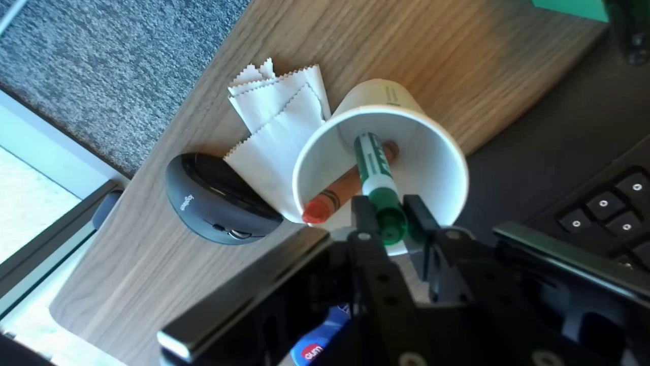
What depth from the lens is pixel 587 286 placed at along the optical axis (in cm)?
10.1

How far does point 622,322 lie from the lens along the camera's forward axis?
0.305ft

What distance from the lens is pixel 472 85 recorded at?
257 mm

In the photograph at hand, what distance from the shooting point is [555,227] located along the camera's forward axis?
0.264 metres

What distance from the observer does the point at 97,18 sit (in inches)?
40.37

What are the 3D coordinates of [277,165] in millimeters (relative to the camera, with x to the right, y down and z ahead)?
(-37, -13, 299)

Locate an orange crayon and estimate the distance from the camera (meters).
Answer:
(336, 197), 0.211 meters

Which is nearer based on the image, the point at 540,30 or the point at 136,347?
the point at 540,30

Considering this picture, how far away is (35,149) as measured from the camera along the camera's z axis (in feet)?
4.043

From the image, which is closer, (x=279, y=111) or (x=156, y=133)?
(x=279, y=111)

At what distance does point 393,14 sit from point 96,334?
510 mm

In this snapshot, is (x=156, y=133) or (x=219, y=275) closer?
(x=219, y=275)

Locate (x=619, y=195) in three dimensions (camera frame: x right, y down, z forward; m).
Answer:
(0.192, 0.008, 0.242)

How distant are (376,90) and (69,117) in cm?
127.9

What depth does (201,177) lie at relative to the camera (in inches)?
11.83

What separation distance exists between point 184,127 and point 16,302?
3.535 ft

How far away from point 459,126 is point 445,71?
0.139 feet

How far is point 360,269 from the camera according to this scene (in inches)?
3.93

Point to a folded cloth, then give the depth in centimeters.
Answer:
(284, 124), 27.8 centimeters
